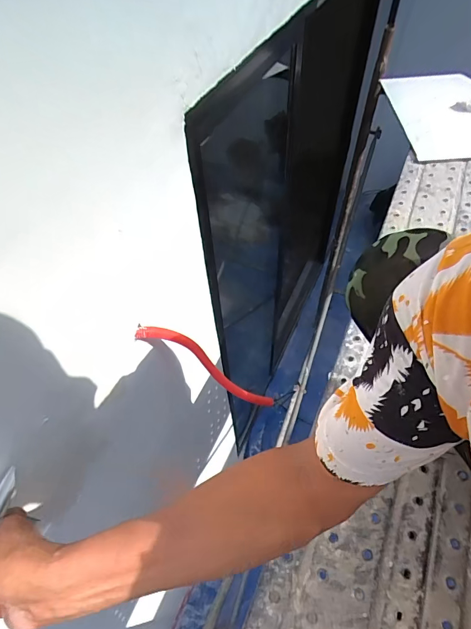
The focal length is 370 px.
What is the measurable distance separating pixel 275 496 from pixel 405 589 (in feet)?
1.073

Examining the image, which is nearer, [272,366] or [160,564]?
[160,564]

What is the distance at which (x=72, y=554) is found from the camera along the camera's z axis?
0.305 m

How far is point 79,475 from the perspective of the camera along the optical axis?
2.009ft

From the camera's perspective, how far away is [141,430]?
745 mm

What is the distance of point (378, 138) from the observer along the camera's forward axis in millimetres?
1849

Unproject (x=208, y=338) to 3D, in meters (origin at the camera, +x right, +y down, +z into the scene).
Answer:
(-0.080, 0.071, 1.098)

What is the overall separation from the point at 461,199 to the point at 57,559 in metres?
1.180

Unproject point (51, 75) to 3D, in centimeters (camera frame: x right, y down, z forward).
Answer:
(-26.5, -34.4, 53.3)

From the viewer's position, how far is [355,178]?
202.4 centimetres

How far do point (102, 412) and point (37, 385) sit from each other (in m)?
0.168

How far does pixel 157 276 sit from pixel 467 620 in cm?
84.1

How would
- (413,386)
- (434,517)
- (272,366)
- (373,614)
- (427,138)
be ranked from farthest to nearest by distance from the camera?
(272,366) → (427,138) → (434,517) → (373,614) → (413,386)

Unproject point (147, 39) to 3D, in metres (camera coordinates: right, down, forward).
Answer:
(-0.099, -0.308, 0.415)

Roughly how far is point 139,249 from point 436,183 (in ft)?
2.885

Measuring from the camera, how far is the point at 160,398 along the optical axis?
0.797 meters

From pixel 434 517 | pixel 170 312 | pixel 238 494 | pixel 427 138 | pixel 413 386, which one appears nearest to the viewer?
pixel 413 386

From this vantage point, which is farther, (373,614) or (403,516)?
(403,516)

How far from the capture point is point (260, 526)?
0.342 metres

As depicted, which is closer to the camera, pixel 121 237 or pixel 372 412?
pixel 372 412

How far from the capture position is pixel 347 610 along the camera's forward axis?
0.499 meters

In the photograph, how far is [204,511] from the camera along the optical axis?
1.115 ft

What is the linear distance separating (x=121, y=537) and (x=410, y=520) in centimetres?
45.3
